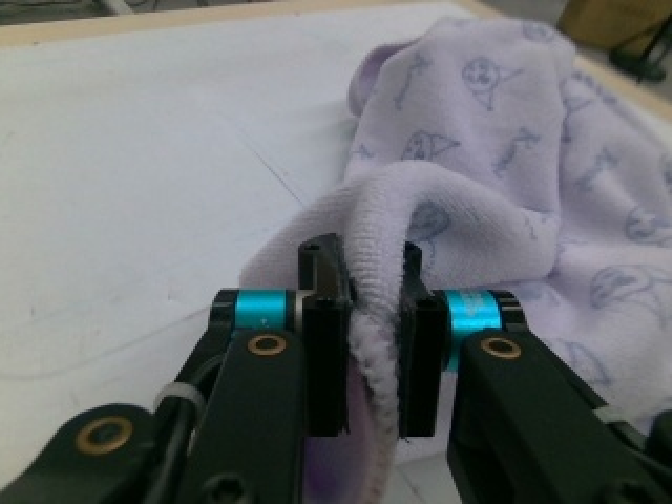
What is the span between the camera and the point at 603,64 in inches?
91.32

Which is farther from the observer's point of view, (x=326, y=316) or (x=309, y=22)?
(x=309, y=22)

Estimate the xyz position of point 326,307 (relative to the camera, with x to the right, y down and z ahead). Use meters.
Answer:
(-0.002, 0.010, 0.079)

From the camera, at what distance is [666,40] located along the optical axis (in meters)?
2.364

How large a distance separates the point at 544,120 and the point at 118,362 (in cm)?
19.5

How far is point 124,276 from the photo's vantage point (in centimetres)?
17.5

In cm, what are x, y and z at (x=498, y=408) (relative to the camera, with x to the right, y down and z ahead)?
(2.1, 2.1, 6.1)

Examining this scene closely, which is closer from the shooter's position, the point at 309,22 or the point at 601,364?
the point at 601,364

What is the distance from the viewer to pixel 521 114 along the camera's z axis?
202 mm

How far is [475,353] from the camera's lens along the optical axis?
0.071 m

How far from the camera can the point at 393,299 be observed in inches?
3.52

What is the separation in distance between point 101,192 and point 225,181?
0.057 metres

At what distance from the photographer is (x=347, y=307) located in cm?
8.3

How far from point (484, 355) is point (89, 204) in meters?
0.185

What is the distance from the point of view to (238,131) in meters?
0.254

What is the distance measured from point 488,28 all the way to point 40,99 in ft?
0.769

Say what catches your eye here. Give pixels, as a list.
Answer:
- towel (547,190)

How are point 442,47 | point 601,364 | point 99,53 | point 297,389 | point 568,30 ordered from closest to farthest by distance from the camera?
point 297,389
point 601,364
point 442,47
point 99,53
point 568,30
